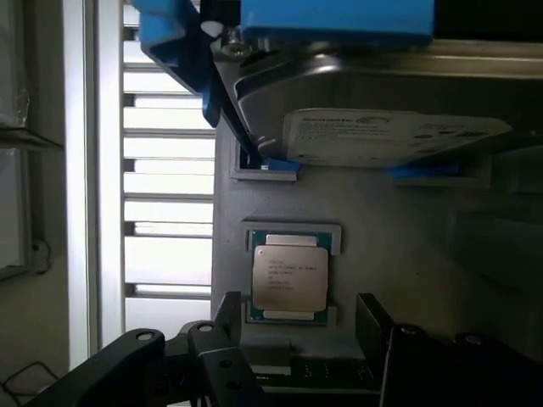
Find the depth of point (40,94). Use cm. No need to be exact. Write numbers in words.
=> one hundred centimetres
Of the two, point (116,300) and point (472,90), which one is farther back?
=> point (116,300)
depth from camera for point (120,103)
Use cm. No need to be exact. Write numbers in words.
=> twenty-one centimetres
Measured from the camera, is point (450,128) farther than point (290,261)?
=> no
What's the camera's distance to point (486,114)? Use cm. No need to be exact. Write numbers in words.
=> eight centimetres
